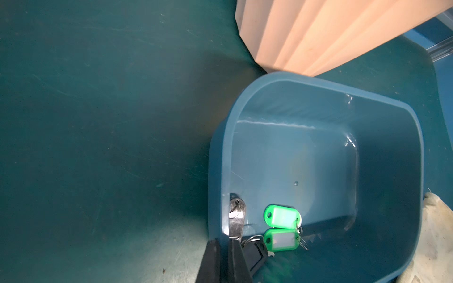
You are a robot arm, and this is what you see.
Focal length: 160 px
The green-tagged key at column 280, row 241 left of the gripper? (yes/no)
No
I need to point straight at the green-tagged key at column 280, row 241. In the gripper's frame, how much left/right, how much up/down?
Right 62 mm; down 76 mm
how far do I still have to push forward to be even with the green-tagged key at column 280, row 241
50 mm
